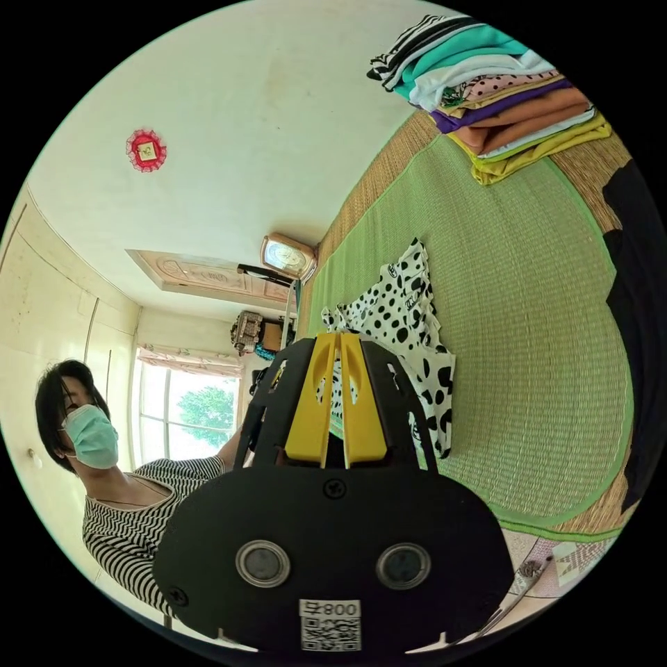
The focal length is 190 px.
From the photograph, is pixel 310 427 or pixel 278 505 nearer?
pixel 278 505

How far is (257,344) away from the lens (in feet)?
8.188

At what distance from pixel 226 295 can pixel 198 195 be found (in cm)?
157.8

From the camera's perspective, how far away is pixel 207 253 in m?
1.212

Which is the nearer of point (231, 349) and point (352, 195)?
point (352, 195)

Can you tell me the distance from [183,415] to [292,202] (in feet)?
11.901

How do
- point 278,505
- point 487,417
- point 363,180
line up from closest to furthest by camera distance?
point 278,505
point 487,417
point 363,180

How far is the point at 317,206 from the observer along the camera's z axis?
819 millimetres

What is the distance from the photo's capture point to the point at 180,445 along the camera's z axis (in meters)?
2.503

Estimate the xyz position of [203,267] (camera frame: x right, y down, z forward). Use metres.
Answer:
(-1.230, -0.657, 1.486)

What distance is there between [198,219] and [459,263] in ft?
4.283

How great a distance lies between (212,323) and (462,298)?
341.7cm

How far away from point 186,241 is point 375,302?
142.0 centimetres

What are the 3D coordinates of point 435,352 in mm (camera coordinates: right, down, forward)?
(147, 21, 268)

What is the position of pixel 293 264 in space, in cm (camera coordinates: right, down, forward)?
(-28.1, -48.3, 120.4)

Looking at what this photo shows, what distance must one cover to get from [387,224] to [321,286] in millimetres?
539

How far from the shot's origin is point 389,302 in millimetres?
400

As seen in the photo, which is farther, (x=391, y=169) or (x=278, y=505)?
(x=391, y=169)

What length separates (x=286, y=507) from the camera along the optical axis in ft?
0.128

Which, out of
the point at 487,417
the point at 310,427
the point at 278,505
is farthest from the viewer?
the point at 487,417

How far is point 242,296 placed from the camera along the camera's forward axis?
2.180 m

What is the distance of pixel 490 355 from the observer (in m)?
0.195

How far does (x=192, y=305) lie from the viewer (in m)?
2.303
